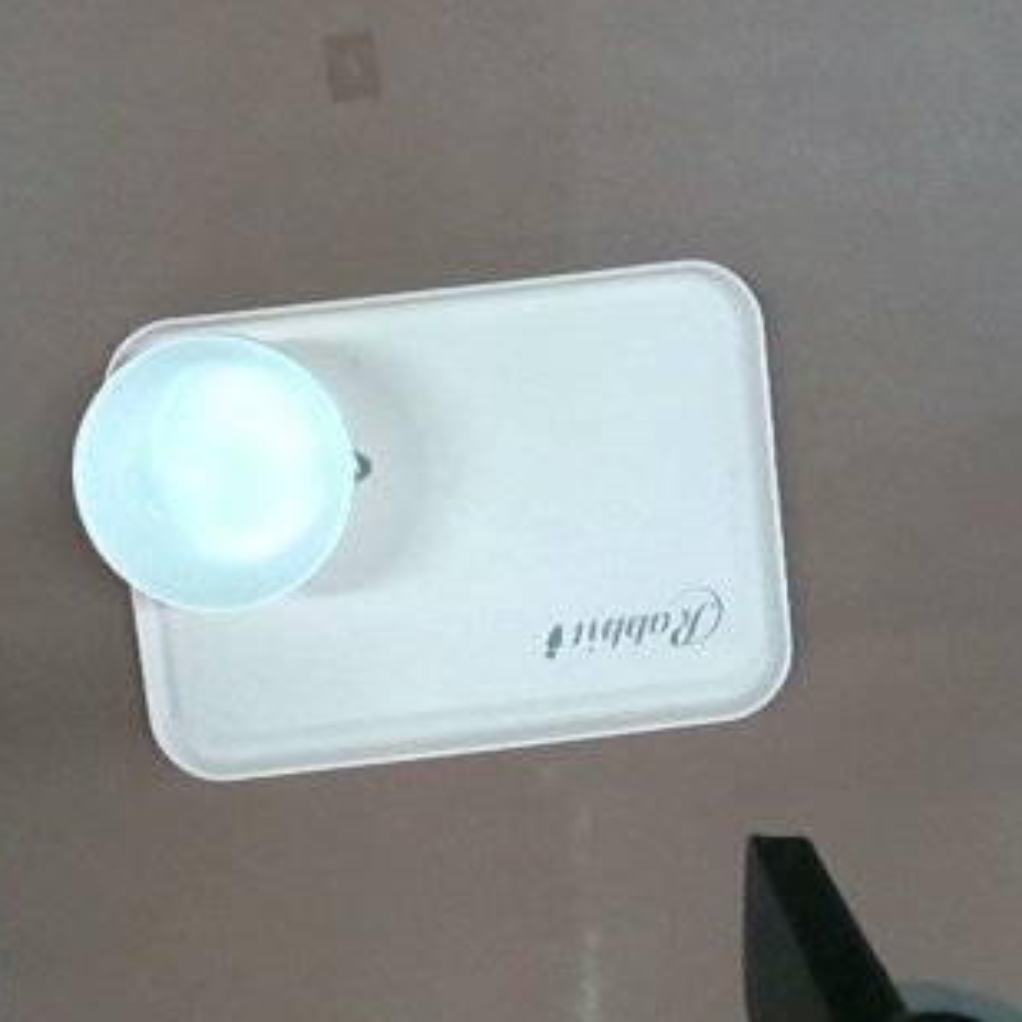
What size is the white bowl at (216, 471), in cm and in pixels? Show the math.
True size: about 12.2 cm
Opposite edges: (74, 472), (358, 472)
Size in the image = 358 - 74 = 284 px
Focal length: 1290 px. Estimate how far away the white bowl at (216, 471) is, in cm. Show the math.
Depth = focal length * true size / size in the image = 1290 * 12.2 / 284 = 55.4 cm
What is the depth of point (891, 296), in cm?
60.3
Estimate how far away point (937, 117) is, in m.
0.60
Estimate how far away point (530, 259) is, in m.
0.60
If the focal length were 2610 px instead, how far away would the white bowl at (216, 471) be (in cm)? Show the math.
Depth = focal length * true size / size in the image = 2610 * 12.2 / 284 = 112.1 cm
